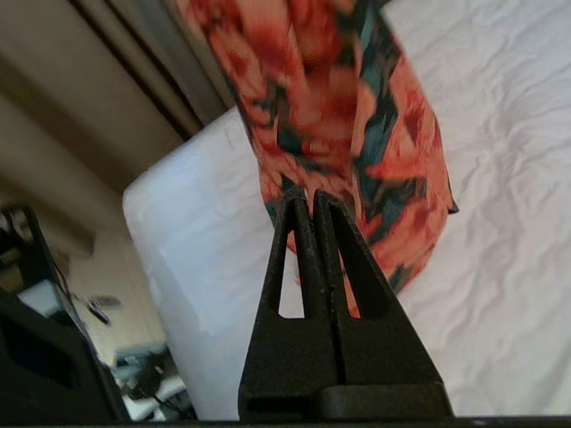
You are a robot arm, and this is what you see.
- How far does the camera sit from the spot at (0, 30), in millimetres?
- approx. 1010 millimetres
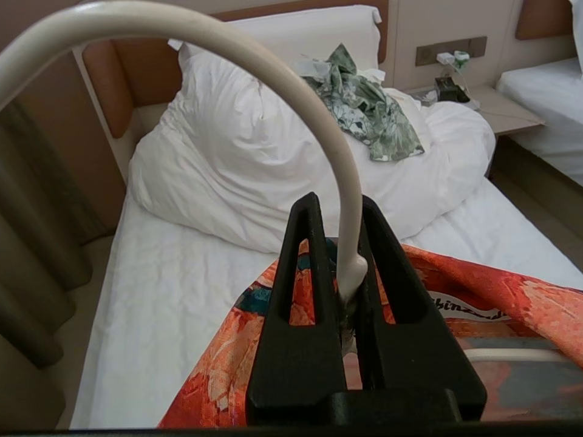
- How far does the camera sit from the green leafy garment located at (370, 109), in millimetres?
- approx. 1034 millimetres
